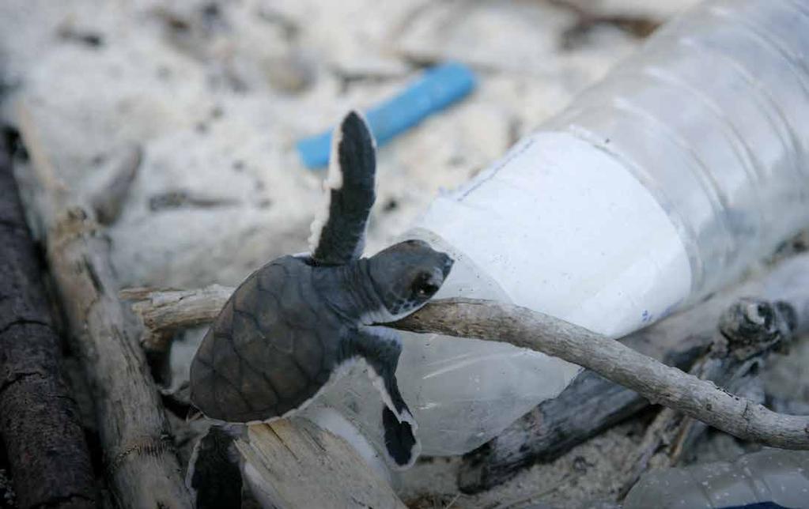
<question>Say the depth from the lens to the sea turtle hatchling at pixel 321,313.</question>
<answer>The depth is 29 cm.</answer>
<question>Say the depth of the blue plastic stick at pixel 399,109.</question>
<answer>The depth is 46 cm.</answer>
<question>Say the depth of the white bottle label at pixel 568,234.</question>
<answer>The depth is 33 cm.</answer>
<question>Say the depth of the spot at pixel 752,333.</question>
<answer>The depth is 33 cm.</answer>
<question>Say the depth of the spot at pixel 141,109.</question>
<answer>The depth is 47 cm.</answer>
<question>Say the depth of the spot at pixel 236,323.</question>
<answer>The depth is 29 cm.</answer>
